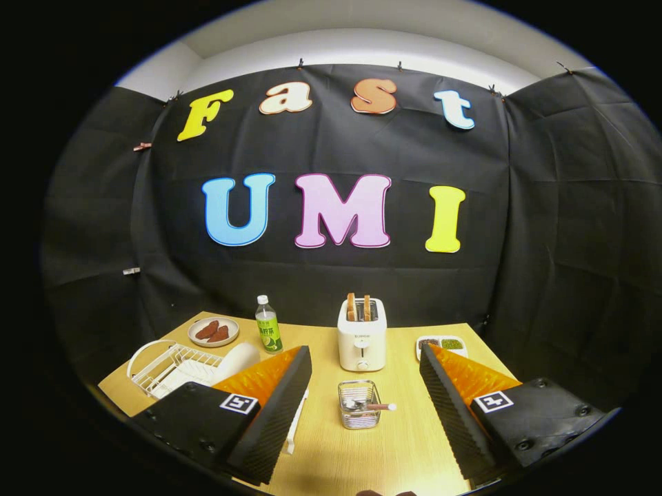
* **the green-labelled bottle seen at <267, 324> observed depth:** 572 millimetres.
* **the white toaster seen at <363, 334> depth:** 469 millimetres.
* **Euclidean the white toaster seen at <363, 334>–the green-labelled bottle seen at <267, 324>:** 268 millimetres.
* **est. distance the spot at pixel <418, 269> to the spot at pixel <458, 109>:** 883 millimetres.
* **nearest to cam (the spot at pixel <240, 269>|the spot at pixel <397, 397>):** The spot at pixel <397, 397>.
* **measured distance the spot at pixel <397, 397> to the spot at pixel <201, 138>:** 1293 millimetres.
